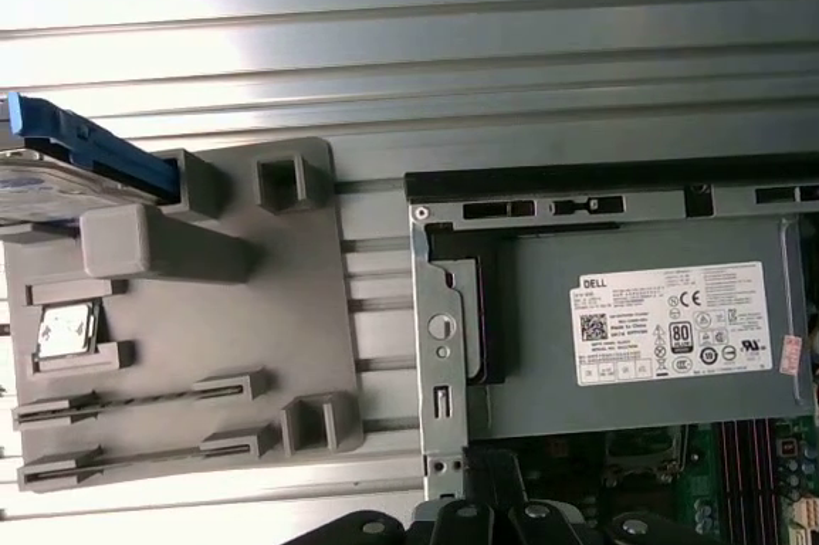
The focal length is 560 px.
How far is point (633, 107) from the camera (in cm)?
38.2
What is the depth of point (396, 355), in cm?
37.1
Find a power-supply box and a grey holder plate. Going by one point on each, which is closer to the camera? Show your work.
Power-supply box: at (639, 324), depth ≈ 21.8 cm
Grey holder plate: at (186, 324), depth ≈ 36.1 cm
Depths: 21.8 < 36.1
Answer: power-supply box
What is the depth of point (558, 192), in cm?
20.9
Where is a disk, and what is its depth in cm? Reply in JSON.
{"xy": [50, 172], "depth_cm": 24.7}
